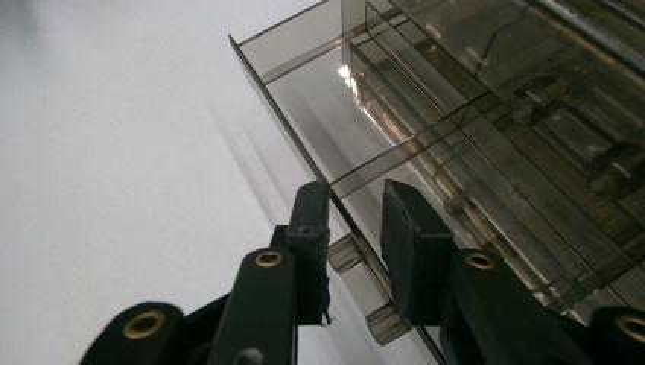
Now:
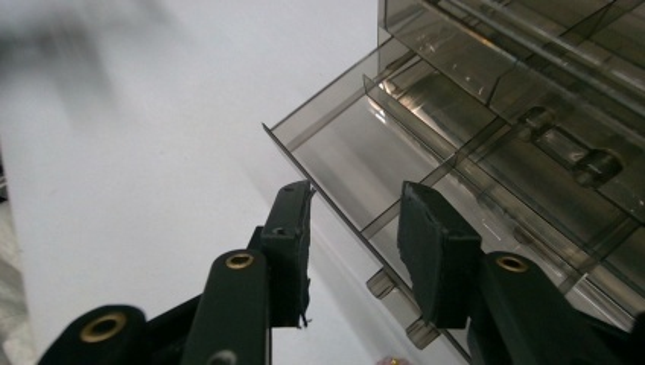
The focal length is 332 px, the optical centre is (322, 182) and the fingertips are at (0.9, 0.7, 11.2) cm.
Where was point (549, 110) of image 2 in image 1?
[561, 81]
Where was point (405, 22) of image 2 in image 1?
out of view
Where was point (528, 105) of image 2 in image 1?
[531, 75]
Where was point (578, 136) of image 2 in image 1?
[601, 120]
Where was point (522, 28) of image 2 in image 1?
out of view
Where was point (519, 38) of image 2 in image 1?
out of view
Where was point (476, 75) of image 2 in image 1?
[464, 28]
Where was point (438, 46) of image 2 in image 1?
out of view
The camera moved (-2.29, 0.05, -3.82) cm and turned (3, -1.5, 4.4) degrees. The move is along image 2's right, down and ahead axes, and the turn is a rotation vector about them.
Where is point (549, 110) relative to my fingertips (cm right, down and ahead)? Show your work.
Same point in image 1: (561, 81)
Lens distortion: small
With the camera's turn undone = (561, 81) rotated by (-3, 1.5, -4.4) degrees = (563, 80)
Shift in y = 80 - 110 = -30 px
Pixels from centre = 80 - 182 = -102 px
Depth = (focal length * move down - pixels from centre * move ahead) / shift = (332 * 0.05 - (-102) * (-3.82)) / (-30) = (16.6 - 389.64) / (-30) = -373.04 / (-30) = 12.4 cm
Right of the camera = (x - centre x) * depth / focal length = (549 - 322) * 12.4 / 332 = 8.5 cm
Down from the camera = (y - centre y) * depth / focal length = (110 - 182) * 12.4 / 332 = -2.7 cm
From the fingertips = (right, down, depth) - fingertips = (8.5, -2.7, 12.4) - (0.9, 0.7, 11.2) = (7.6, -3.4, 1.2) cm
Is that point where the fingertips would close? no
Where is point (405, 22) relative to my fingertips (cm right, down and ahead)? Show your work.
Same point in image 1: out of view, so can't triangulate
Depth ≈ 16.7 cm
Right of the camera = (x - centre x) * depth / focal length = (405 - 322) * 16.7 / 332 = 4.2 cm
Down from the camera = (y - centre y) * depth / focal length = (22 - 182) * 16.7 / 332 = -8.0 cm
From the fingertips = (right, down, depth) - fingertips = (4.2, -8.0, 16.7) - (0.9, 0.7, 11.2) = (3.3, -8.7, 5.5) cm
Is that point where the fingertips would close? no
